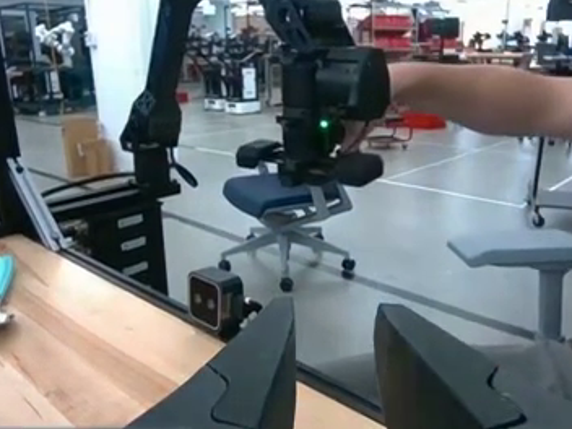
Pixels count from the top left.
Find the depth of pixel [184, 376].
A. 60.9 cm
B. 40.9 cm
B.
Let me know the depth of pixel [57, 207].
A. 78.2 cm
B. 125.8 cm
A.
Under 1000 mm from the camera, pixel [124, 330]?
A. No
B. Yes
B.
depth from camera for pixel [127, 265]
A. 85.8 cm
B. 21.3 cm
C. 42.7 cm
A.
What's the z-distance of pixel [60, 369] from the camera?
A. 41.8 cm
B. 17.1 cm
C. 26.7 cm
A.
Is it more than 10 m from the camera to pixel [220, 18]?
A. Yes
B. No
B.
